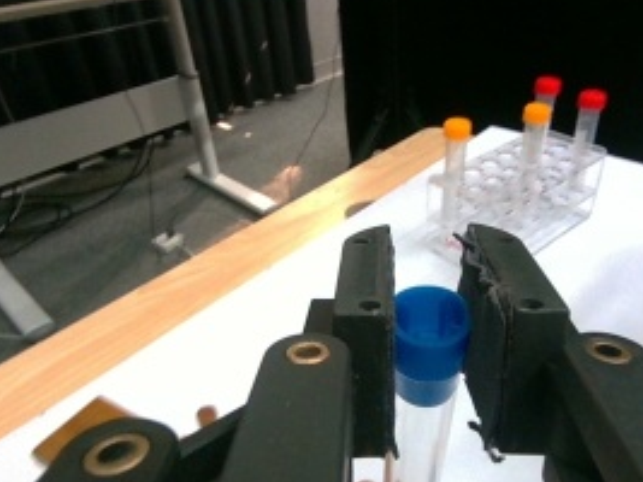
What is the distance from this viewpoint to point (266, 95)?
264.3 cm

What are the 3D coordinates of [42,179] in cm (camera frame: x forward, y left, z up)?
(210.8, 105.2, 23.1)

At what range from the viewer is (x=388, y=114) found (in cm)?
166.5

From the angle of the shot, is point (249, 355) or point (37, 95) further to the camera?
point (37, 95)

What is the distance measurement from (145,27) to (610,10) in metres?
1.705

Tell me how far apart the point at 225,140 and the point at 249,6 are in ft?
2.038

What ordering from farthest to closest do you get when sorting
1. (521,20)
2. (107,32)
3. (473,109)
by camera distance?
(107,32) → (473,109) → (521,20)

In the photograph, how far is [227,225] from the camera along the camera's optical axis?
5.772 feet

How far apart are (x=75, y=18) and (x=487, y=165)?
6.024 ft

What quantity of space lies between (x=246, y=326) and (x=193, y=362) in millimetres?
49

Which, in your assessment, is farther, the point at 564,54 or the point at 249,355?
the point at 564,54

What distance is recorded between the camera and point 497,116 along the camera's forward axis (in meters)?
1.357

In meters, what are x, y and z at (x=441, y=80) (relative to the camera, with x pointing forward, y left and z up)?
(1.491, -0.349, 0.462)

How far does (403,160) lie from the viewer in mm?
682

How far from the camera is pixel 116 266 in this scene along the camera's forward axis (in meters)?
1.626

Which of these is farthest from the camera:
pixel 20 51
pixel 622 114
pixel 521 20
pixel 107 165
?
pixel 107 165

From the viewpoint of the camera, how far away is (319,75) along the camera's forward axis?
9.570 feet

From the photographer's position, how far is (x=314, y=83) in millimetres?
2901

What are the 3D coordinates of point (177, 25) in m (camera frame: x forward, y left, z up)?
(1.681, 0.440, 0.664)

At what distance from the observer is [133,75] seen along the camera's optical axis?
2.139 m

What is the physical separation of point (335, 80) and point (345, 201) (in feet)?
7.941

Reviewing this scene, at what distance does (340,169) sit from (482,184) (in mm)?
1617

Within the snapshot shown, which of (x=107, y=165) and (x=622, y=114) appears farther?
(x=107, y=165)
